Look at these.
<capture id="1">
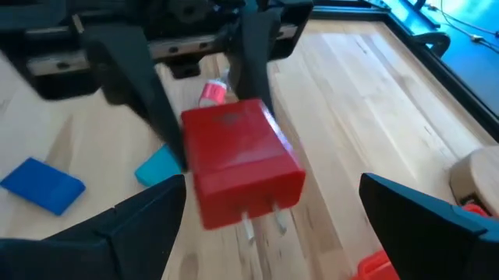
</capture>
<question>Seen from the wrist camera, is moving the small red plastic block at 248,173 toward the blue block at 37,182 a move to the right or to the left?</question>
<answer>left</answer>
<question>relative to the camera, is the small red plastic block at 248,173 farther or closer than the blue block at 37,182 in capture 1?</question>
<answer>closer</answer>
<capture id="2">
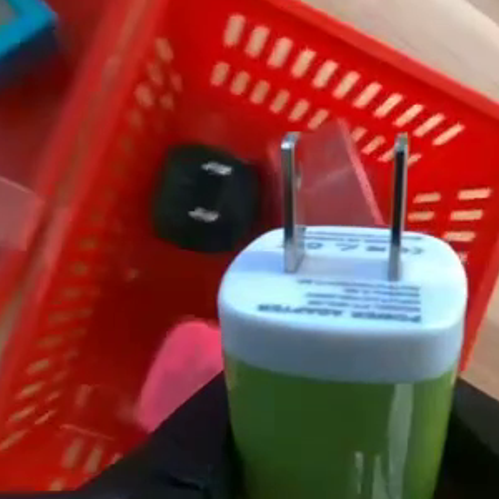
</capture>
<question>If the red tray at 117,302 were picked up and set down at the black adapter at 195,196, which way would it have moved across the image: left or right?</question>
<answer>right</answer>
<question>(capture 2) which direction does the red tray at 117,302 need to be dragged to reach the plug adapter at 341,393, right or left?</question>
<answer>right</answer>
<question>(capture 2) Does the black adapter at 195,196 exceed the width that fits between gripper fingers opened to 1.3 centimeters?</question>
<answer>yes</answer>
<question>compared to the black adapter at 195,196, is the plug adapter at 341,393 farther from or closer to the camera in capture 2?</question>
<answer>closer</answer>
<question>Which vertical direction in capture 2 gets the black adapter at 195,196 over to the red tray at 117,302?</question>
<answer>down</answer>
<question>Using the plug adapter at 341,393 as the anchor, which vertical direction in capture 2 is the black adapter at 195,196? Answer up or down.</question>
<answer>up</answer>
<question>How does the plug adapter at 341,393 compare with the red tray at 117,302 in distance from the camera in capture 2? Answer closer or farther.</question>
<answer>closer</answer>
